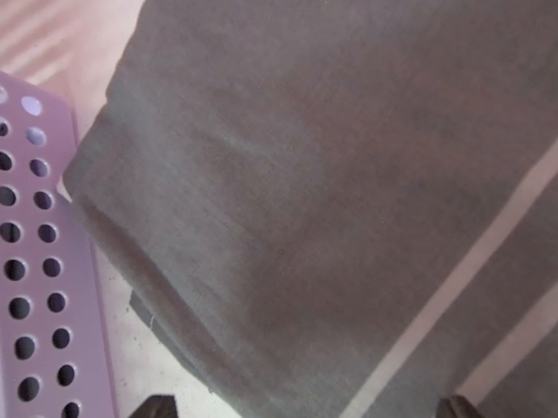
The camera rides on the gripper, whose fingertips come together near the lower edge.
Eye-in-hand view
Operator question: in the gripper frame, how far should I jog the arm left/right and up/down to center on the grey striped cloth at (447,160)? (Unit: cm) right: 4.0 centimetres / up: 5.5 centimetres
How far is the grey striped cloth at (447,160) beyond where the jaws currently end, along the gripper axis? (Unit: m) approximately 0.042 metres
